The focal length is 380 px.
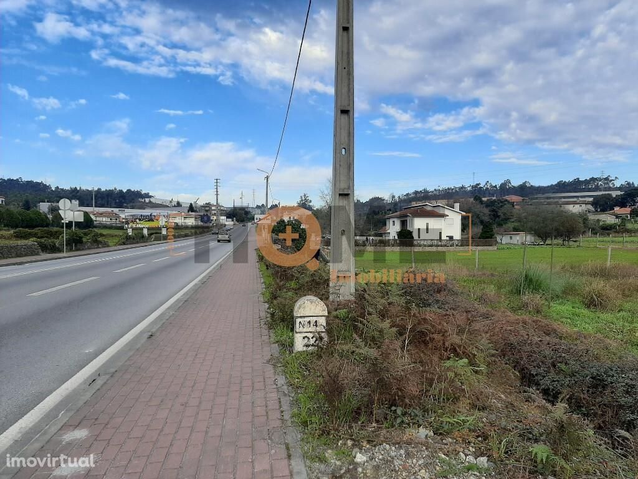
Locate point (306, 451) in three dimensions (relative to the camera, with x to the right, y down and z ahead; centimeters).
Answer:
(-10, 169, 303)

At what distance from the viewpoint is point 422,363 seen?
14.5ft

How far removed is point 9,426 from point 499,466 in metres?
4.30

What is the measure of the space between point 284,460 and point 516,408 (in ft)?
7.76

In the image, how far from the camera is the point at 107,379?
179 inches

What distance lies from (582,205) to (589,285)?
80.5 meters

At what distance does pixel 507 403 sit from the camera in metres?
3.88

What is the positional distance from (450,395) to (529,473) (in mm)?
1080

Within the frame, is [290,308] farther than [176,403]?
Yes

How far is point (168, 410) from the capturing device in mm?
3754

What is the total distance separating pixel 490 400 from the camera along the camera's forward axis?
3850 mm

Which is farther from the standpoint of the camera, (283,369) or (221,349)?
(221,349)

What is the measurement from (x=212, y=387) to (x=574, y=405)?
3.87 m

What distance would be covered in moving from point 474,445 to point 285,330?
149 inches

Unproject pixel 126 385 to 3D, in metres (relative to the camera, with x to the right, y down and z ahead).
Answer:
(-2.24, 1.69, 4.39)

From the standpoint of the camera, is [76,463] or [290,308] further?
[290,308]

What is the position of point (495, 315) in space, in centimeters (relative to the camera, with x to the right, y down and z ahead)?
(319, 137, 686)

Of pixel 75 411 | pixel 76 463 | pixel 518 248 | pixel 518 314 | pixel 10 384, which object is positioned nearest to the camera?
pixel 76 463

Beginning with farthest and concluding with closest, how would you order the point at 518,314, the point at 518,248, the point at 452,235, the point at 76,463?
the point at 452,235 → the point at 518,248 → the point at 518,314 → the point at 76,463

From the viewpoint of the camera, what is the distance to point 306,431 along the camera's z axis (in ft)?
10.8

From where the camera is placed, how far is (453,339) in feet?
15.7

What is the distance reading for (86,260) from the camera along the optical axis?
2217cm

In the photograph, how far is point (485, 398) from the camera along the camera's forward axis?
3.85 metres
